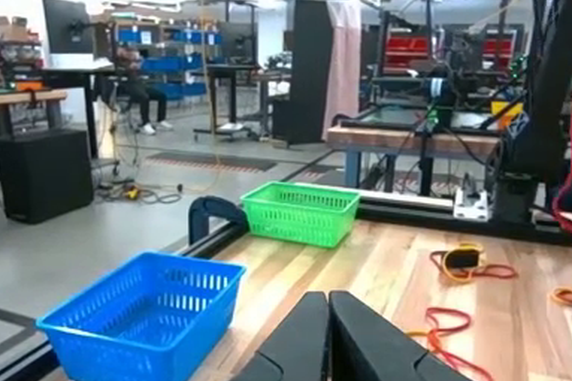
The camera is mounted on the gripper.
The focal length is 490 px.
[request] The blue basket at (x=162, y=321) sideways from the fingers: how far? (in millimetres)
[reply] 131 millimetres to the left
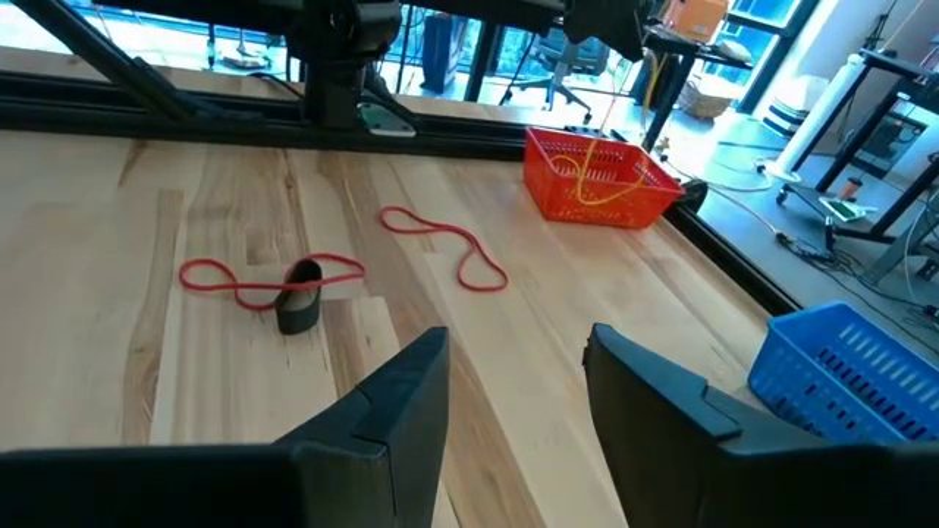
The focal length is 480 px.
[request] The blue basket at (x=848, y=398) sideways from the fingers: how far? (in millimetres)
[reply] 219 millimetres to the right
